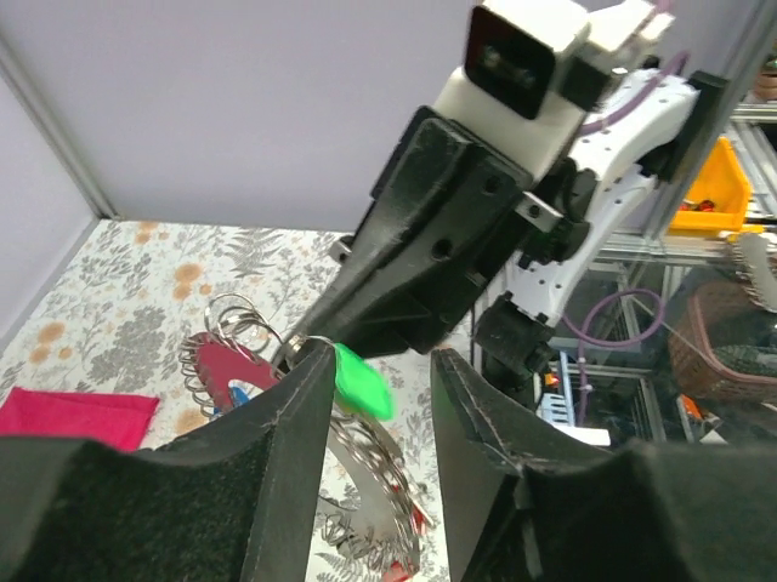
The gap between the jaw tips and the green-tagged key is about 4 centimeters.
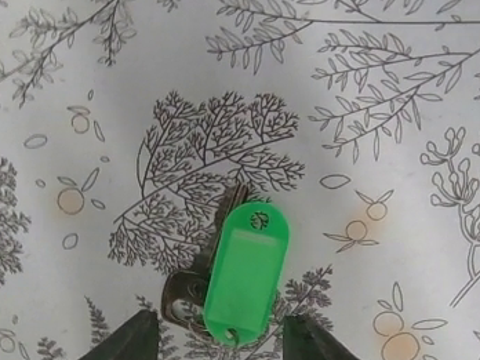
The gap between the jaw tips and the green-tagged key is about 4 centimeters.
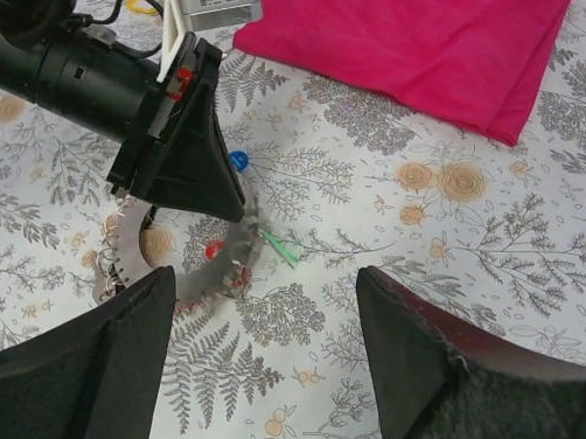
The gap between the jaw tips and the red cloth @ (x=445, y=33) is about 41 centimeters.
